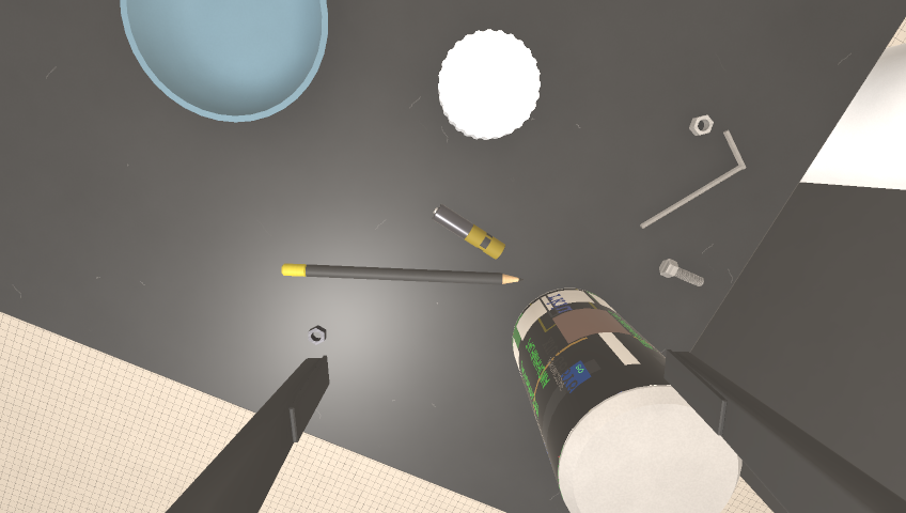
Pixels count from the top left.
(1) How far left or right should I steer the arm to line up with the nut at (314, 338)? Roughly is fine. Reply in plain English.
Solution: For the nut at (314, 338): 97 mm to the left.
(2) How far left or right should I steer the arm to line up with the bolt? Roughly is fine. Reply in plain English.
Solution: For the bolt: 123 mm to the right.
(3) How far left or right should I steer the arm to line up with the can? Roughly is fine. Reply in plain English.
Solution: For the can: 44 mm to the right.
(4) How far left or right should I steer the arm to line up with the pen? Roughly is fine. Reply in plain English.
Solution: For the pen: 44 mm to the left.
